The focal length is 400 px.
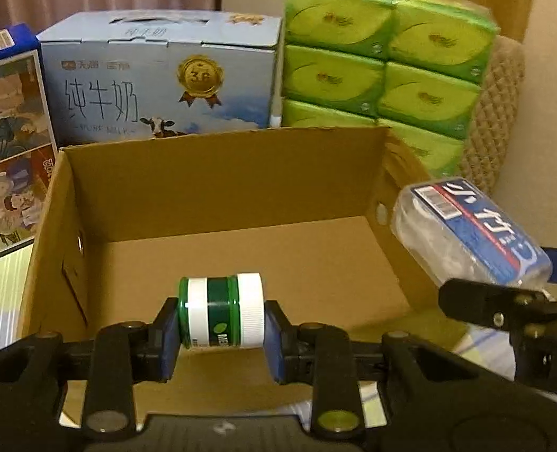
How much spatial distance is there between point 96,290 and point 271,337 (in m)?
0.294

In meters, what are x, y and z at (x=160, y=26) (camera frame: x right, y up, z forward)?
(-0.117, 0.209, 0.360)

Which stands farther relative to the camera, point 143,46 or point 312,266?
point 312,266

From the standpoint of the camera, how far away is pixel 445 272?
172mm

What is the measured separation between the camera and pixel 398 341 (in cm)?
9.7

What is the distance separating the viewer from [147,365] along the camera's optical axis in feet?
0.316

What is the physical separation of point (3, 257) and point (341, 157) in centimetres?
38.6

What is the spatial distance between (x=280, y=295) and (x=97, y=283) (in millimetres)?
182

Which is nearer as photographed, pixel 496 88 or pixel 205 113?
pixel 205 113

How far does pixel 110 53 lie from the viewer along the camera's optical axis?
0.339 metres

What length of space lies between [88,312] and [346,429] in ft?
1.105

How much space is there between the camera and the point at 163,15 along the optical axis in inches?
15.32

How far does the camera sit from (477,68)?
1.346 ft

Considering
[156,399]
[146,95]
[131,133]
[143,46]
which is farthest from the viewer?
[131,133]

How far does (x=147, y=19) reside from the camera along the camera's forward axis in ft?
1.238

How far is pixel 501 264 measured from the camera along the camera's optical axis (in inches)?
6.16

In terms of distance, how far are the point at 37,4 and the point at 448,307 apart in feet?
4.448

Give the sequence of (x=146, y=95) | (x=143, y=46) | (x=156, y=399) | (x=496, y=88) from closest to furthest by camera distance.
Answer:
(x=156, y=399) < (x=143, y=46) < (x=146, y=95) < (x=496, y=88)

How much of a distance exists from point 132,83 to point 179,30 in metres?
0.072

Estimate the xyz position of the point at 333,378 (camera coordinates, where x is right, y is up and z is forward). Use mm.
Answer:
(12, -32, 79)

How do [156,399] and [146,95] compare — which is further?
[146,95]

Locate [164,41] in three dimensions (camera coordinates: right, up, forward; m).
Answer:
(-0.103, 0.175, 0.333)

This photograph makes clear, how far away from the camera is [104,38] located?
0.331 metres
